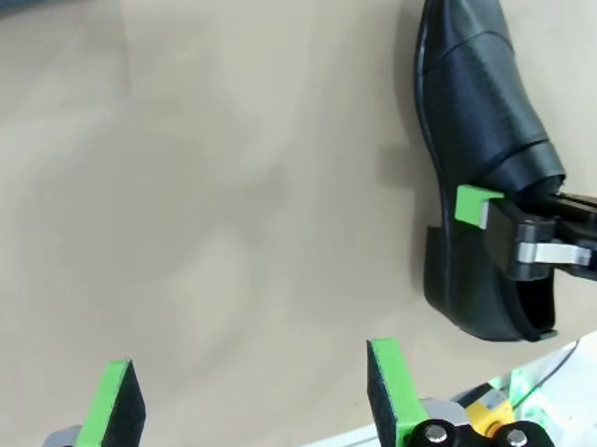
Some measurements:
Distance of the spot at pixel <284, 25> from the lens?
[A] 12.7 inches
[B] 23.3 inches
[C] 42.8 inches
[A]
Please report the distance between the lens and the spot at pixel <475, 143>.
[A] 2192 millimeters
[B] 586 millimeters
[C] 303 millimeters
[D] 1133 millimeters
[C]
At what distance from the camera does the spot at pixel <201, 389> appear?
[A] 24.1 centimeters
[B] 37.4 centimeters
[B]
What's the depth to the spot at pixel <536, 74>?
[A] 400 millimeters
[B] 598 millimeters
[A]
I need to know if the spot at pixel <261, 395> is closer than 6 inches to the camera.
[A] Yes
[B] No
[B]
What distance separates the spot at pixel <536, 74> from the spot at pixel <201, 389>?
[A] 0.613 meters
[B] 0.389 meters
[B]
